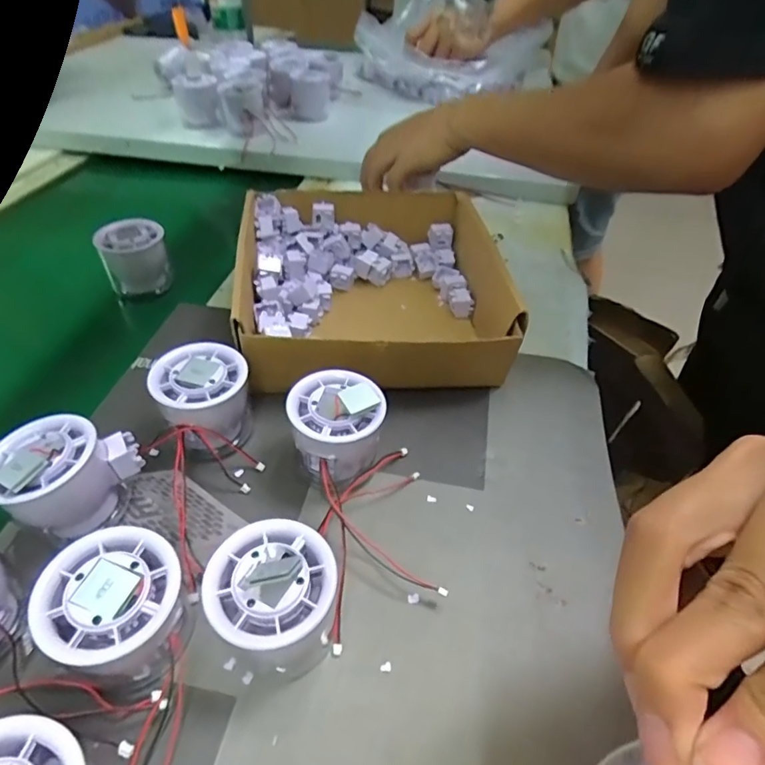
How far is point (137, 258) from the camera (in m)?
0.46
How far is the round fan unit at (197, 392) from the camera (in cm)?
33.1
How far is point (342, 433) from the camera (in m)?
0.29
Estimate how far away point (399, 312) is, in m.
0.40
